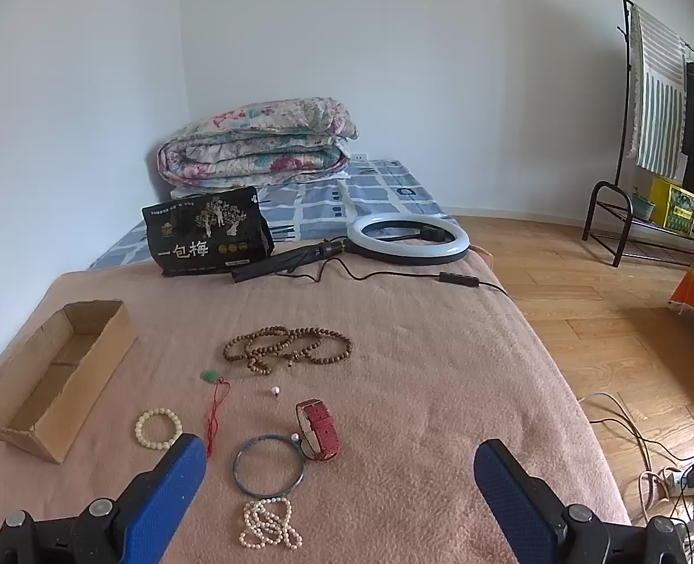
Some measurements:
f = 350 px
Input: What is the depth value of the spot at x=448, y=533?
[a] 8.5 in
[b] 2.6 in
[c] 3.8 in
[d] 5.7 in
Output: [a]
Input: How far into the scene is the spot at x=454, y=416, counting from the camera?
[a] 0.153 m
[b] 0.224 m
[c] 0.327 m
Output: [c]
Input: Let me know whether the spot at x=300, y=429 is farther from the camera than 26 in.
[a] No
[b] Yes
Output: [a]
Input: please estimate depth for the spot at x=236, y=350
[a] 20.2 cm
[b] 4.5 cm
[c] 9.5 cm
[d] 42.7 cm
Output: [d]
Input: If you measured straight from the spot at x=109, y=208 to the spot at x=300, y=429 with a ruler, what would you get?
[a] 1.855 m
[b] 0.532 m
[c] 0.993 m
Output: [c]
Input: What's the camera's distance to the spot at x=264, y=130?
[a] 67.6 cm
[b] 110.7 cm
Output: [b]
